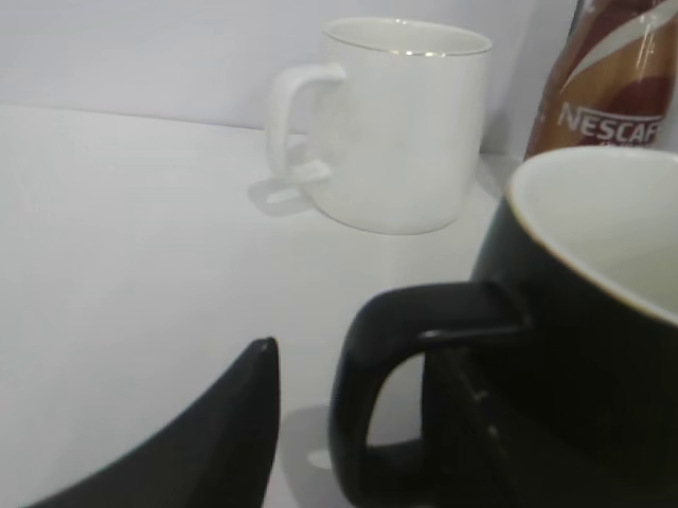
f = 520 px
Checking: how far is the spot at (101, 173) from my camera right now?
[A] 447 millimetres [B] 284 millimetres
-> B
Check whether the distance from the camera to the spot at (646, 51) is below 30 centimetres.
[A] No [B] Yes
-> B
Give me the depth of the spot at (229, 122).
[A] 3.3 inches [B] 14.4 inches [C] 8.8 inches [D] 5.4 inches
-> B
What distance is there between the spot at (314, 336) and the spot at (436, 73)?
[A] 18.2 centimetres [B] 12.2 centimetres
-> B
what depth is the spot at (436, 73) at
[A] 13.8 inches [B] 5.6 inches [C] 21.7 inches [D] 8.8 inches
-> D
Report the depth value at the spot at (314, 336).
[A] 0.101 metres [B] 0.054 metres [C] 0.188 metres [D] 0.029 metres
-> C
